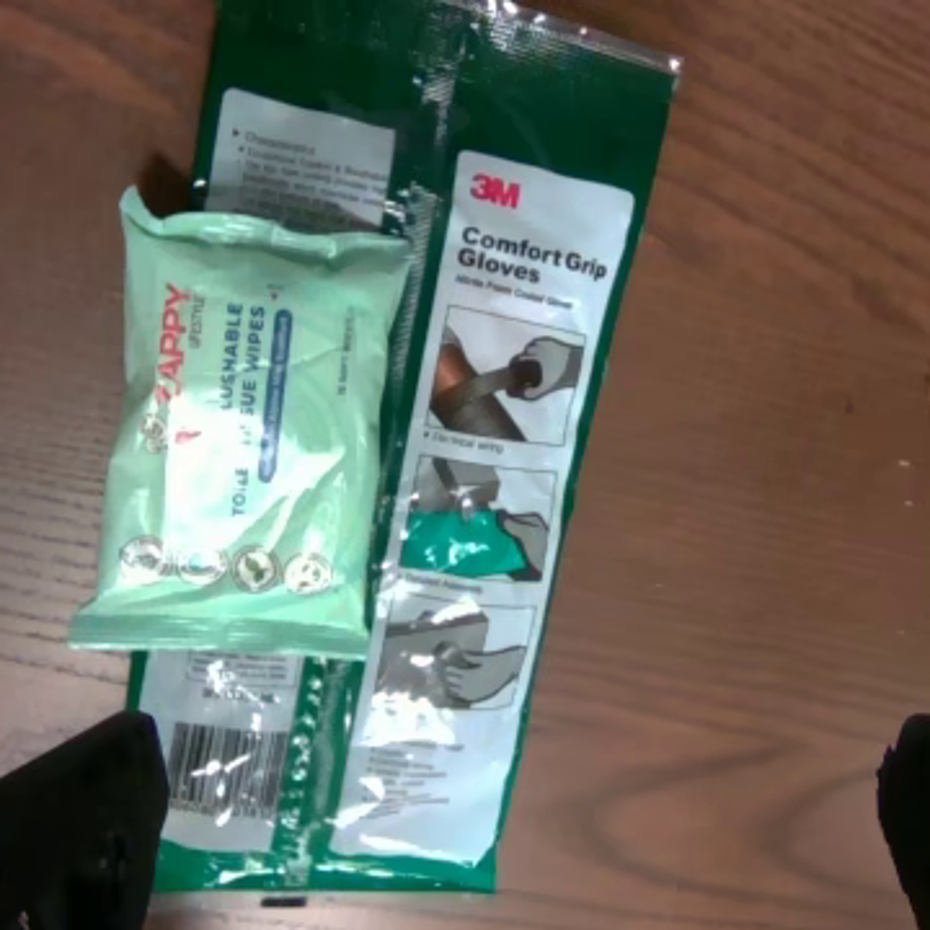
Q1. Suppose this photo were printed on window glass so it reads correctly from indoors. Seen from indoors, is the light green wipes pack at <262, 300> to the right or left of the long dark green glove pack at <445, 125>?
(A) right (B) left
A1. (B) left

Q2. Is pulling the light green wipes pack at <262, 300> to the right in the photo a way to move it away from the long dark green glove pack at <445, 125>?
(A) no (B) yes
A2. (A) no

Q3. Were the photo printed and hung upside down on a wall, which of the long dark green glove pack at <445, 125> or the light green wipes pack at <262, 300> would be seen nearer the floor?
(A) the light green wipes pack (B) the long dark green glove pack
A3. (B) the long dark green glove pack

